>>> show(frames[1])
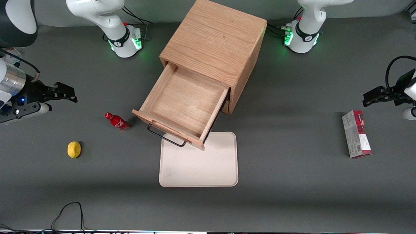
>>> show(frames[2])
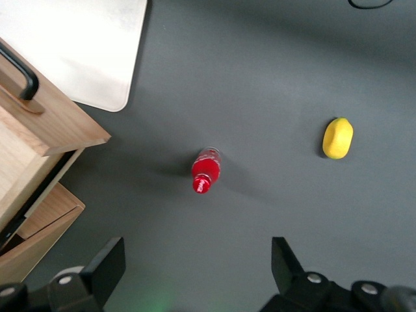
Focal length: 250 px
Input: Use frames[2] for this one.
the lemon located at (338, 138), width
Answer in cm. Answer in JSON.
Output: {"value_cm": 5.4}
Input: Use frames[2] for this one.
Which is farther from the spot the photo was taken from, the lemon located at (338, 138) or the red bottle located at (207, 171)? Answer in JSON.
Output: {"value": "lemon"}
